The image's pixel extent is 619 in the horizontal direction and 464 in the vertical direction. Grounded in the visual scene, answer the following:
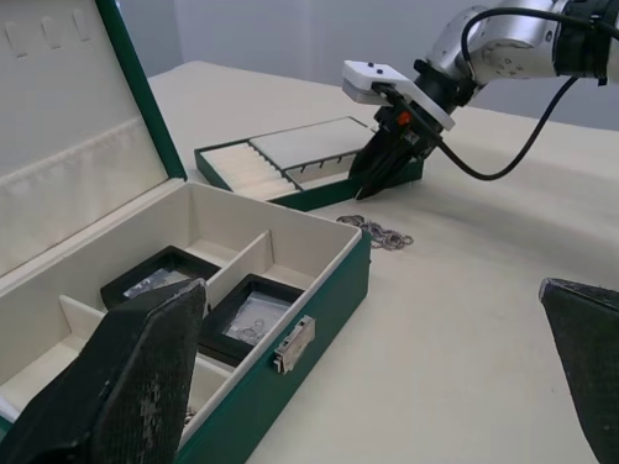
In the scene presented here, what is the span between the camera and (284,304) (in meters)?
0.345

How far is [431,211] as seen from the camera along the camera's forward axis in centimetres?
47.4

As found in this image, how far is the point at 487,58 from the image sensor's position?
15.65 inches

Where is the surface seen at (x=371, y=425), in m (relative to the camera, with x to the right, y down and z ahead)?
(0.037, 0.116, 0.285)

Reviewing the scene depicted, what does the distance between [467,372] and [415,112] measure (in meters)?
0.228

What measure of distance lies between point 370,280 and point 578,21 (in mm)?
242

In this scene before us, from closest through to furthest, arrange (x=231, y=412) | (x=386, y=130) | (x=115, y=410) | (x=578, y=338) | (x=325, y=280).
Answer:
(x=115, y=410) → (x=578, y=338) → (x=231, y=412) → (x=325, y=280) → (x=386, y=130)

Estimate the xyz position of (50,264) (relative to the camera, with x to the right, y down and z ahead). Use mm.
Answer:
(-166, 21, 316)

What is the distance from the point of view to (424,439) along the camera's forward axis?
0.274 metres

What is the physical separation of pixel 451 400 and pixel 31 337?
26.8 cm

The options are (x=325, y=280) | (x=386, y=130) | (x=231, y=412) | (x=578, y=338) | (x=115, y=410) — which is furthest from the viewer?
(x=386, y=130)

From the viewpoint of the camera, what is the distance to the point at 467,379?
30.7cm

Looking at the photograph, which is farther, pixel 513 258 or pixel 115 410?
pixel 513 258

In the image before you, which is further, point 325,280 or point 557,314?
point 325,280

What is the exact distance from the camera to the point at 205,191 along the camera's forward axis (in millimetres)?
399

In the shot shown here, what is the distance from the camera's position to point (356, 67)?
0.417 metres

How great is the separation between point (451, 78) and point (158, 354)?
1.335 feet

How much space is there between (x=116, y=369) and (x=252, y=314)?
0.904 ft

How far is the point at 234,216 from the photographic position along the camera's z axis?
39.6 cm

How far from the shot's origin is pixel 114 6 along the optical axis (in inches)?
13.74

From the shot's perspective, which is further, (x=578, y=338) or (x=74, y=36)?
(x=74, y=36)

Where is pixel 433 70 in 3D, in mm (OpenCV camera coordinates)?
(109, -142, 428)

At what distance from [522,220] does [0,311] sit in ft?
1.383
